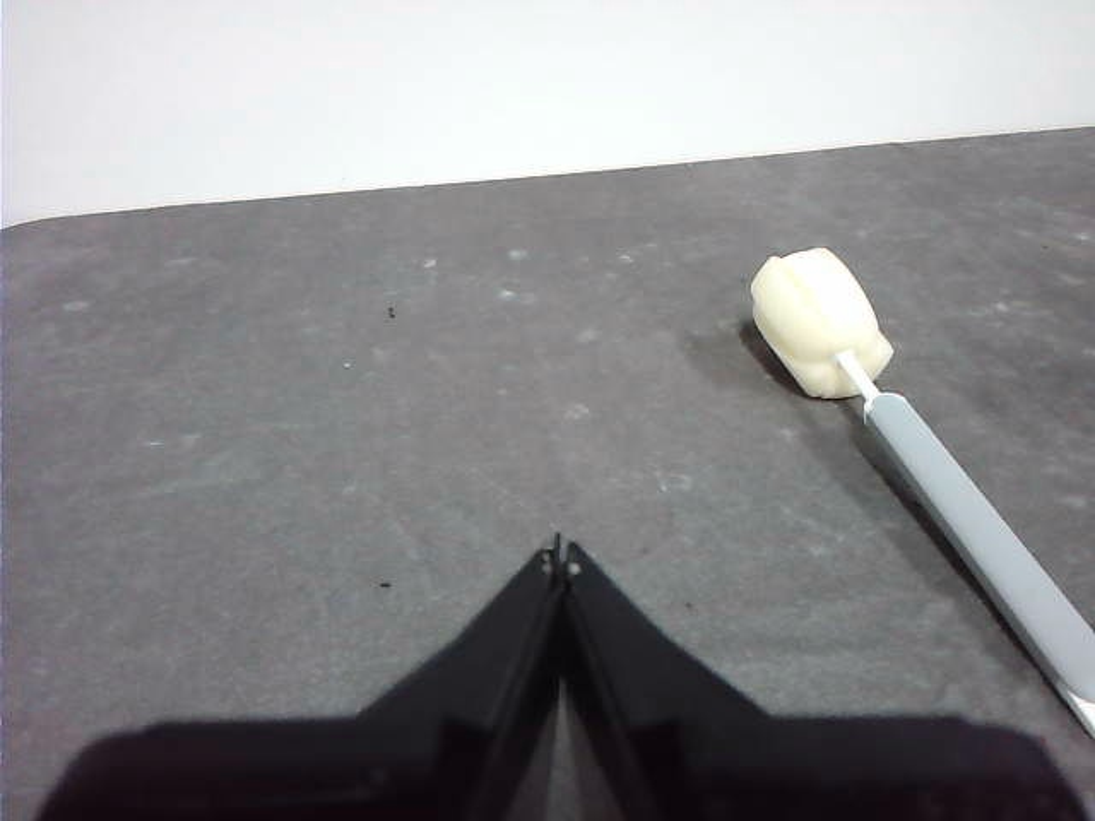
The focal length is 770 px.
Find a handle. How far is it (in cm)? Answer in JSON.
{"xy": [1044, 616], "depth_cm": 25.4}
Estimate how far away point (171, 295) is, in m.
0.525
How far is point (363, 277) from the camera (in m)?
0.543
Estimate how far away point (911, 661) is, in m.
0.256
